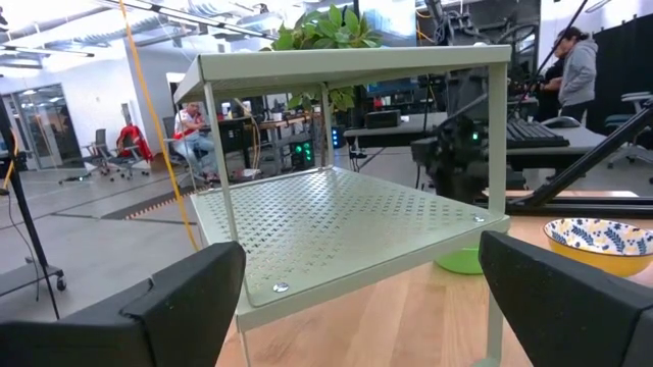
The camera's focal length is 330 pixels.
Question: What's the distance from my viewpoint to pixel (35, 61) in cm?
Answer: 401 centimetres

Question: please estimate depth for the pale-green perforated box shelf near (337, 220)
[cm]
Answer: 31 centimetres

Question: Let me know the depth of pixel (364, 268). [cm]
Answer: 22 centimetres

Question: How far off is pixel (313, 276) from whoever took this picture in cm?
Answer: 22 centimetres

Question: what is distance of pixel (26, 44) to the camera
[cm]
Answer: 394 centimetres

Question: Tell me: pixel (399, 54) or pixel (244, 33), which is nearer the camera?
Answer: Pixel (399, 54)

